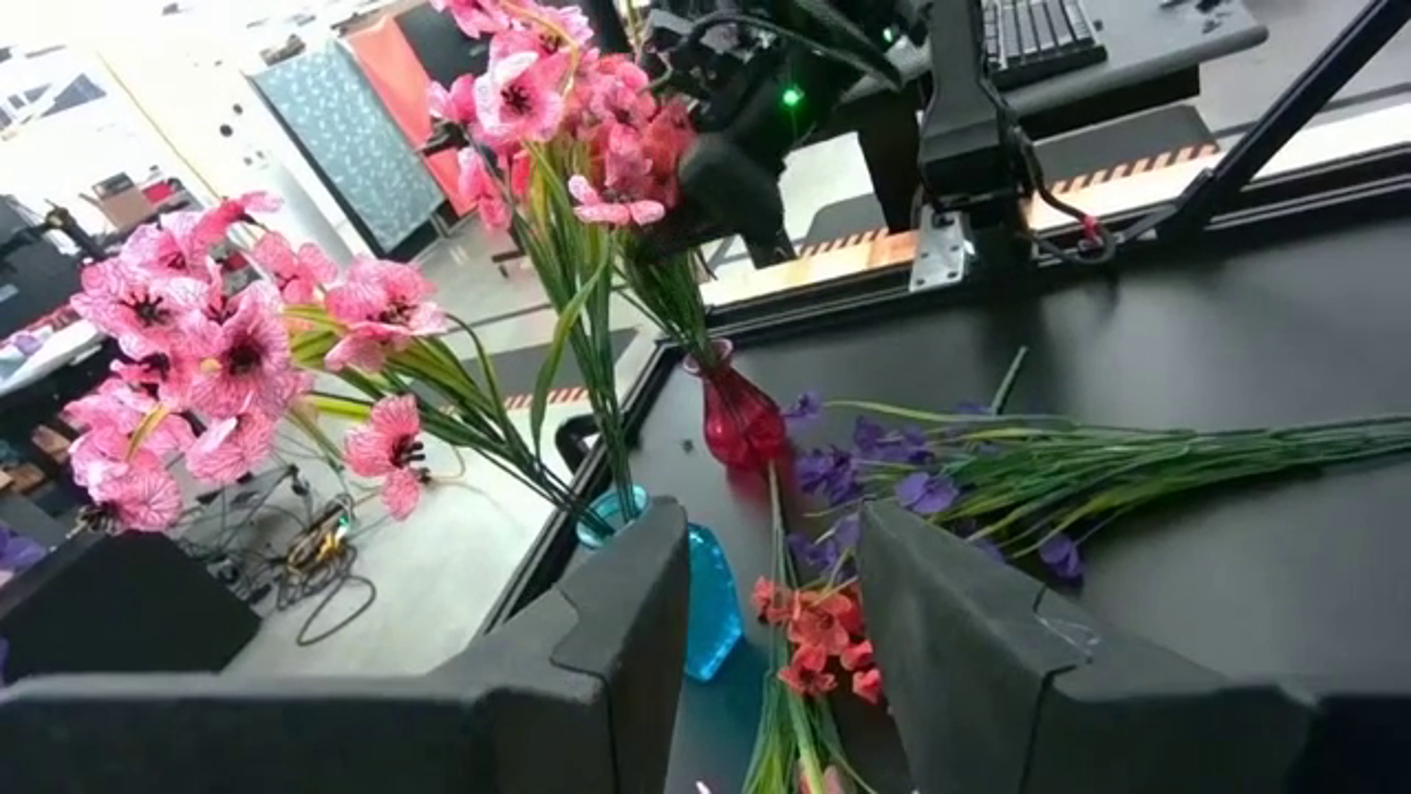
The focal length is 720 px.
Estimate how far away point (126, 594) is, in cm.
212.0
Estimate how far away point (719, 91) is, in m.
0.402
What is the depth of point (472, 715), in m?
0.035
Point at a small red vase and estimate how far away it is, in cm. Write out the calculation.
Pixel: (741, 426)
Edges: (703, 368), (766, 461)
Size in pixels = sqrt((766 - 703)^2 + (461 - 368)^2) = 112 px
Physical size ≈ 9.4 cm
Depth = focal length * physical size / size in pixels = 720 * 9.4 / 112 = 60.4 cm
